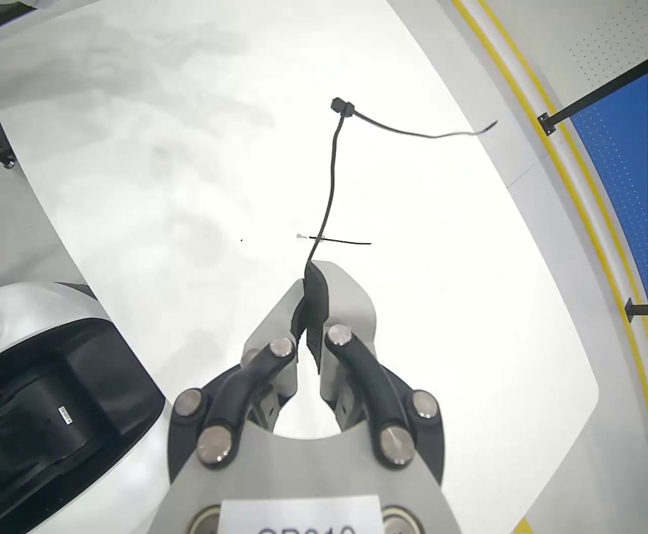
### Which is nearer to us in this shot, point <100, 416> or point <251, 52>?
Point <251, 52>.

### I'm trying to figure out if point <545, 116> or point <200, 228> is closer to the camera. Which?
Point <200, 228>.

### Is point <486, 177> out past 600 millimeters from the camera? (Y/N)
N.

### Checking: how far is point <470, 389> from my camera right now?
Approx. 345 millimeters.

